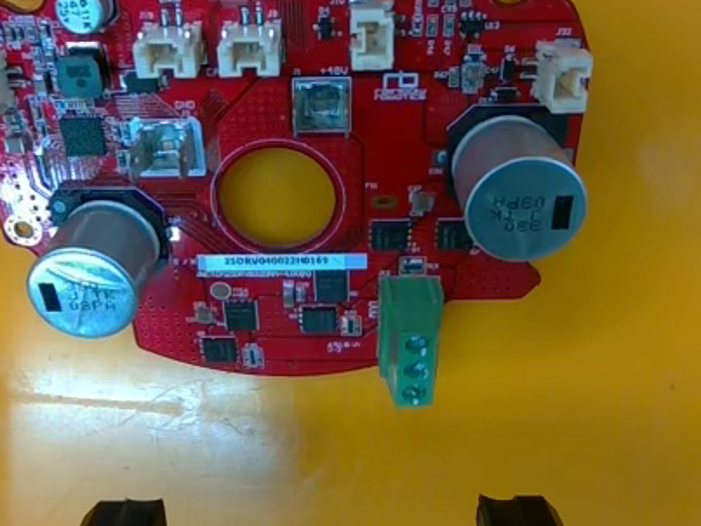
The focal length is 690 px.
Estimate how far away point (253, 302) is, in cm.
11.7
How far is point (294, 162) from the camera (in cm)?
10.6
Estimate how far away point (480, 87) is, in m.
0.099
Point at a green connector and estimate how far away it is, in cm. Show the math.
Position in the image: (411, 316)
Endpoints: (411, 276), (411, 404)
Span in the image = 404 - 276 = 128 px
Actual span ≈ 2.1 cm
Depth = focal length × actual span / span in the image = 690 × 2.1 / 128 = 11.3 cm
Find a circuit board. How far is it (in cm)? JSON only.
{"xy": [220, 2], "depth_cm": 9.2}
